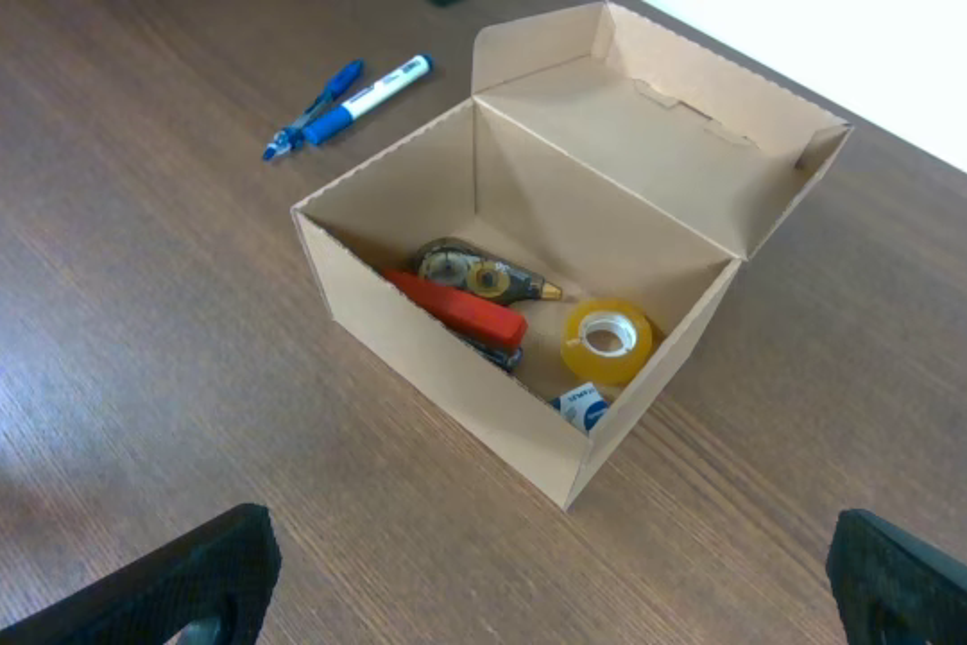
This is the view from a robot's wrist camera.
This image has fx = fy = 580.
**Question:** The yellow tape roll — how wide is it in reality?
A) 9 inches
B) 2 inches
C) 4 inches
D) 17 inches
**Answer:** B

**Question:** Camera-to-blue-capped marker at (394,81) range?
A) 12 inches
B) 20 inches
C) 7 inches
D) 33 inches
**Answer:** B

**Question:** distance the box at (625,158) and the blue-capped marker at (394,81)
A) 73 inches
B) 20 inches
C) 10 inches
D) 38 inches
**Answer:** C

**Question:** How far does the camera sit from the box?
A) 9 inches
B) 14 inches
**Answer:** B

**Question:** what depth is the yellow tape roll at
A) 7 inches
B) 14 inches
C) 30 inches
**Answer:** B

